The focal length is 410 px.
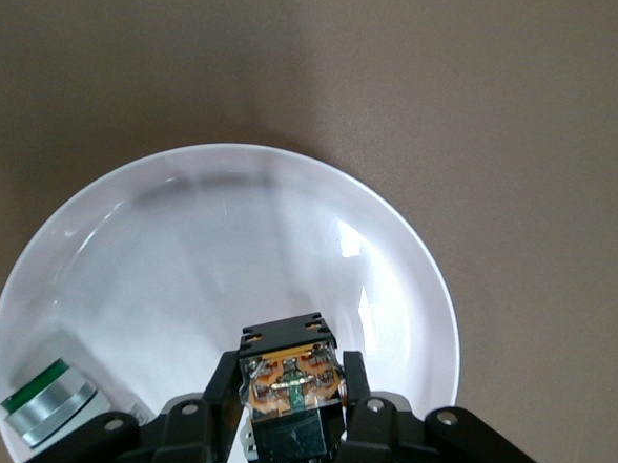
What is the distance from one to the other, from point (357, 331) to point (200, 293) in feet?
0.231

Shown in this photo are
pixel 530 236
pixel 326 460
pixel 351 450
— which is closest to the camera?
pixel 351 450

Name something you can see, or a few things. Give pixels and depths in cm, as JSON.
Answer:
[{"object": "white plate", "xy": [223, 246], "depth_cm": 17.1}]

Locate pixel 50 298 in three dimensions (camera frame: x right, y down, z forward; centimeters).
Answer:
(-10.4, 2.7, 16.6)

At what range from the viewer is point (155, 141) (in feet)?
0.544

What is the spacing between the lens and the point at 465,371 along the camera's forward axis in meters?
0.191

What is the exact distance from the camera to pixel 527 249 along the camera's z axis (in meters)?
0.184

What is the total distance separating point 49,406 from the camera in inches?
5.94

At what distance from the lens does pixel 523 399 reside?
7.70 inches

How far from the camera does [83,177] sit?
166 millimetres

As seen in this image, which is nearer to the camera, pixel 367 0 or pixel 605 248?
pixel 367 0

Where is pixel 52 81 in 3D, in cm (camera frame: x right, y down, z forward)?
(-10.1, -5.9, 16.0)

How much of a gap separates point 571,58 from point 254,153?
0.143 meters

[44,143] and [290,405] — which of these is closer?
[290,405]

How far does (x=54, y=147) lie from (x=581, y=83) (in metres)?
0.224

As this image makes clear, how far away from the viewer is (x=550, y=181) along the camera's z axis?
0.179 meters

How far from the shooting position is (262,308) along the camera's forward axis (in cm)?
17.7

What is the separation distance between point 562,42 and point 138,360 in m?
0.229
